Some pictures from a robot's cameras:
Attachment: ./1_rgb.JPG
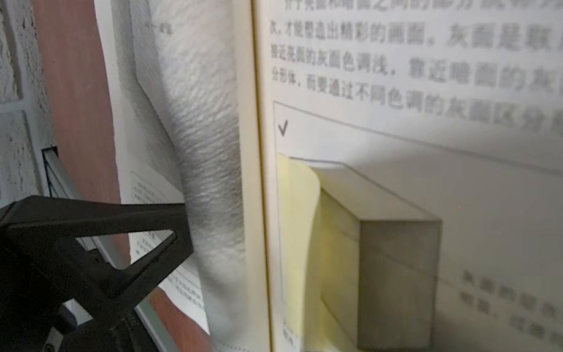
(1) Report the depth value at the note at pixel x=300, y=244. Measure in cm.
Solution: That's 12.0 cm.
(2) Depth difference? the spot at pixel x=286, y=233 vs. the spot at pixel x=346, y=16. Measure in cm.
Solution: Something like 4.1 cm.
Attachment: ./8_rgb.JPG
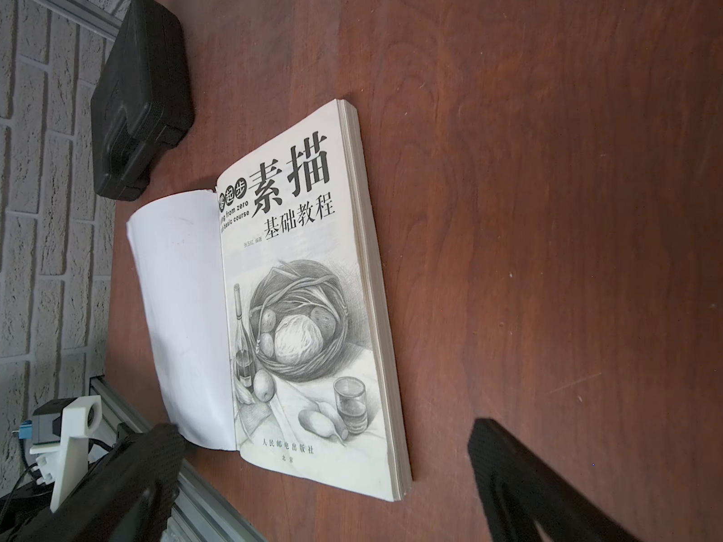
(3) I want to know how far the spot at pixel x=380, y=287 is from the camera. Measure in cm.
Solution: Around 22.3 cm.
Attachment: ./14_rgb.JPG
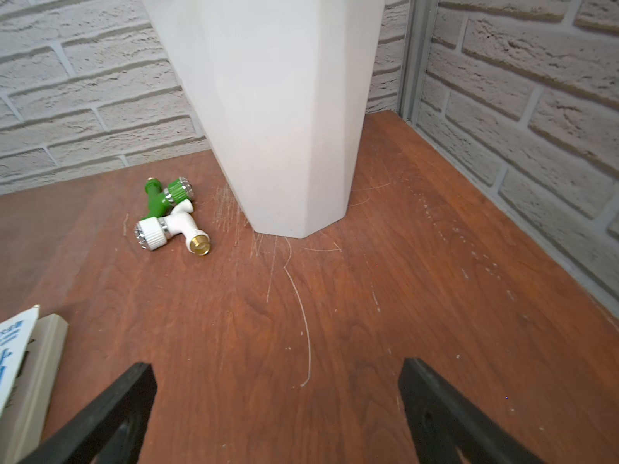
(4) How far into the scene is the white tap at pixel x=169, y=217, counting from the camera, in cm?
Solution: I'd estimate 32.4 cm.
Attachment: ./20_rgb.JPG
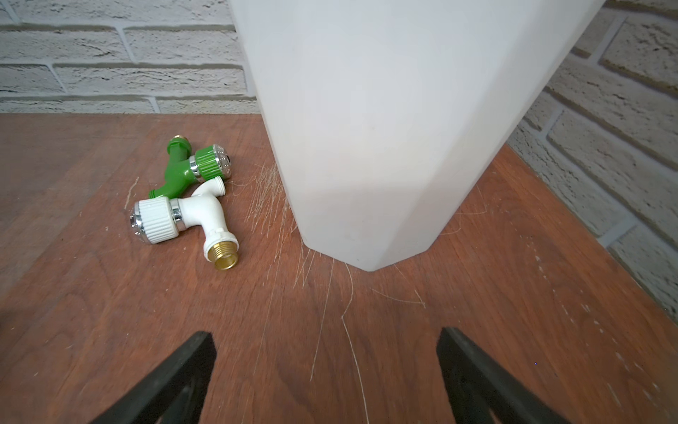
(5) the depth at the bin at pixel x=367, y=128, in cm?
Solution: 11.1 cm from the camera.
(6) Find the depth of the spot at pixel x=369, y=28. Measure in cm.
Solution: Depth: 8.4 cm.
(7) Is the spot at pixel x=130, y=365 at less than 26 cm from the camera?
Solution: Yes
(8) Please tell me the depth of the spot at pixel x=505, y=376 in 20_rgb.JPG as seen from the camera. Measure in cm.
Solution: About 7.1 cm.
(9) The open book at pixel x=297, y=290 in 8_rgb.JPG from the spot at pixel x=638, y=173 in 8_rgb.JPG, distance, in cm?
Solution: Best guess: 20.9 cm.
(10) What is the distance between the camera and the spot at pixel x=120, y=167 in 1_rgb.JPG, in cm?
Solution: 26.5 cm.
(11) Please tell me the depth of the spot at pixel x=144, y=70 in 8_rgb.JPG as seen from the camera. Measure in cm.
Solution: Around 35.8 cm.
